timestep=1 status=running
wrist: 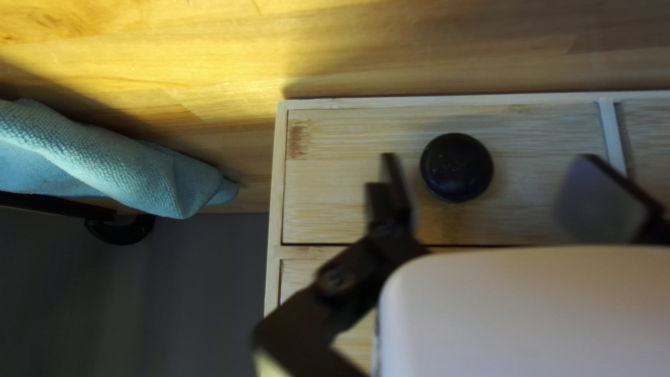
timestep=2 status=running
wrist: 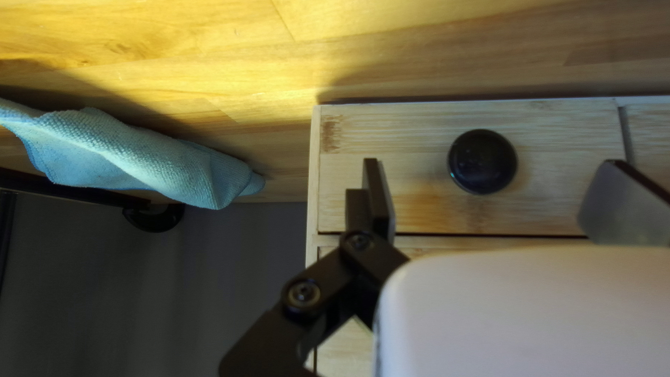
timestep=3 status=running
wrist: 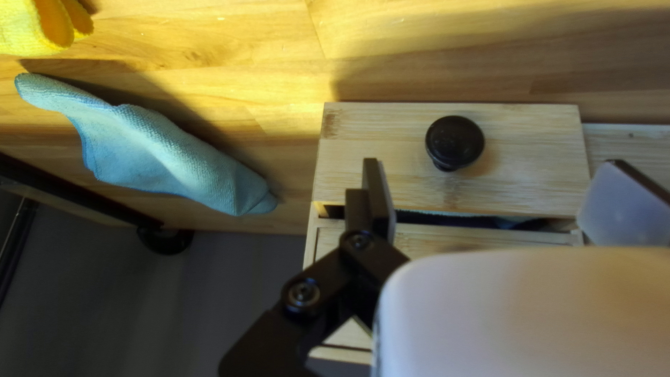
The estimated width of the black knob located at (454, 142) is 3.1 centimetres.
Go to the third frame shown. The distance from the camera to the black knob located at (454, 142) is 19.4 centimetres.
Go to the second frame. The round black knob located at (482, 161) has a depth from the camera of 17.9 centimetres.
